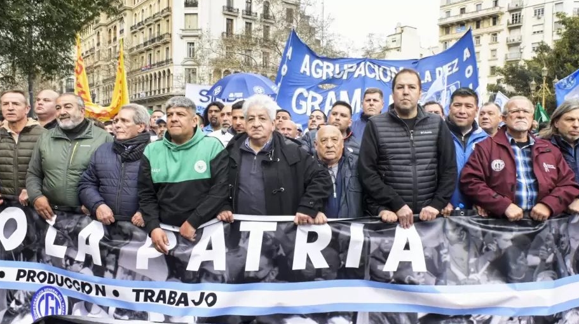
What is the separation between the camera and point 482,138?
417cm

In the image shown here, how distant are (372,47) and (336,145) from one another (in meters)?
28.1

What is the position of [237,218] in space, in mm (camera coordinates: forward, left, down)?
(3460, 393, 424)

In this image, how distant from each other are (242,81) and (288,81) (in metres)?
3.26

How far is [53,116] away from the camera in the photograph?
4.76 metres

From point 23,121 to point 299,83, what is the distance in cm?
433

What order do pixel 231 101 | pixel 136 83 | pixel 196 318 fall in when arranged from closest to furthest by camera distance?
1. pixel 196 318
2. pixel 231 101
3. pixel 136 83

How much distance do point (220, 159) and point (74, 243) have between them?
4.79ft

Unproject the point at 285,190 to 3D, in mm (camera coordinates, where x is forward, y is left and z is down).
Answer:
(3431, 28, 211)

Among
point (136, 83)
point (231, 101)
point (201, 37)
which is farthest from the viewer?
point (136, 83)

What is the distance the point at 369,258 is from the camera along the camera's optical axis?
341cm

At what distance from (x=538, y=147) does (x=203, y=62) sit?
101ft

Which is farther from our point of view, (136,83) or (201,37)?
(136,83)

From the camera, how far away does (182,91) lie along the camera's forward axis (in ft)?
187

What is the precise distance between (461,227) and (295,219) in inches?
49.1

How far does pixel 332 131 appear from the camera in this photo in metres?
3.76

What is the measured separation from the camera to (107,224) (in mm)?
3671

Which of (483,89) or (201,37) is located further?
(483,89)

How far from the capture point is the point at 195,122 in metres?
3.60

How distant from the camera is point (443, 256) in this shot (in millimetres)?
3395

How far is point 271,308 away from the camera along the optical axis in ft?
11.0

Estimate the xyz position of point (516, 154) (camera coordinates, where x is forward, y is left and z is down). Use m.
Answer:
(3.52, -1.75, -0.06)

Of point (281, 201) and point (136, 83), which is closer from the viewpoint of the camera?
point (281, 201)
